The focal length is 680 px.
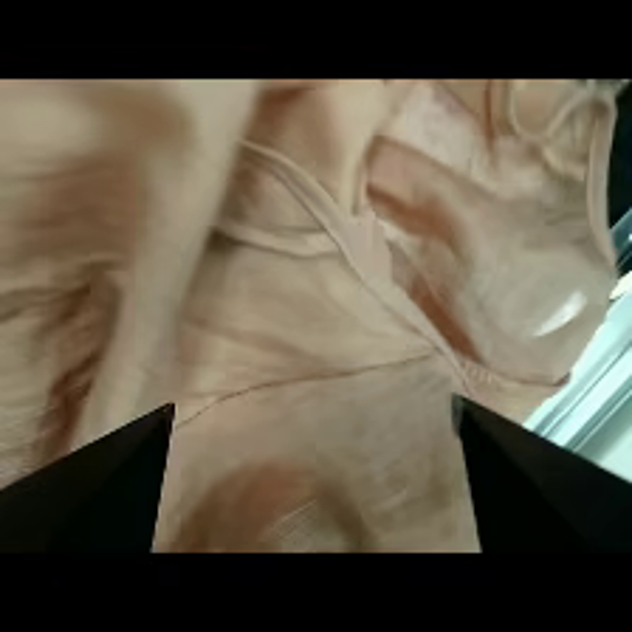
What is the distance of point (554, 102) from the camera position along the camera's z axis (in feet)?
0.863

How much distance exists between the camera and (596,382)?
304mm

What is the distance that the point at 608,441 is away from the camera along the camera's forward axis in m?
0.308

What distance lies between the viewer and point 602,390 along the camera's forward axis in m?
0.305

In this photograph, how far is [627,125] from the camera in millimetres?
274

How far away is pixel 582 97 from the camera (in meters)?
0.264

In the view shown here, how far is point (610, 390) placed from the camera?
0.305m

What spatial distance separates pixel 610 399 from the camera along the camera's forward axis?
0.305 meters
